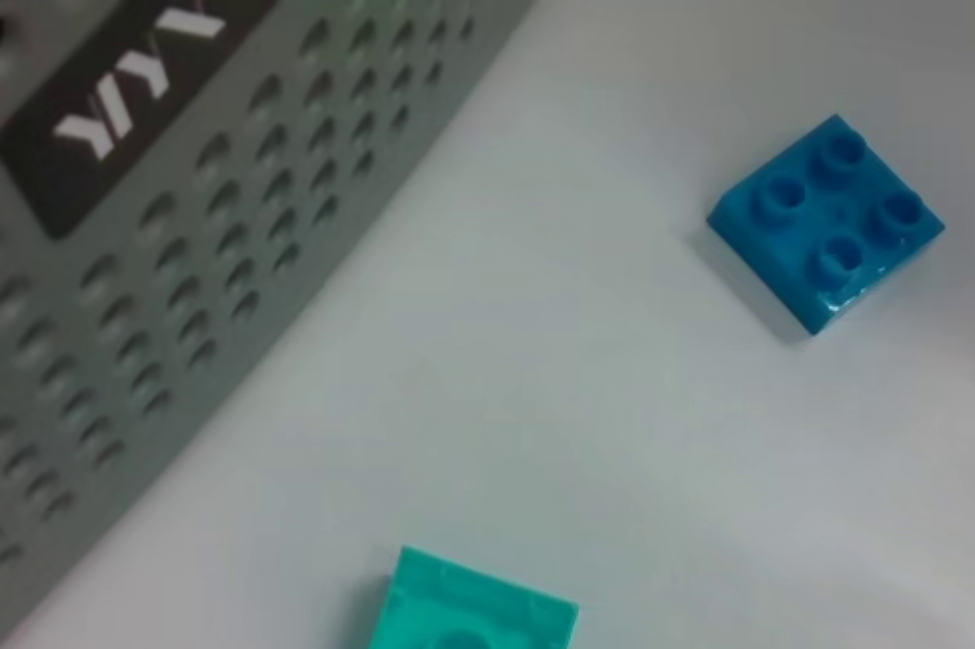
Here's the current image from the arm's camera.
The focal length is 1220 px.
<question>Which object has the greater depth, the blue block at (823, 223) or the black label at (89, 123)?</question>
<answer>blue block</answer>
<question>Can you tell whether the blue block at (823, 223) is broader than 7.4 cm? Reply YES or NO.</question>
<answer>NO.</answer>
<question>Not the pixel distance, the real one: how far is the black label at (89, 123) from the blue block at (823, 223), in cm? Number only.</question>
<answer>15.7</answer>
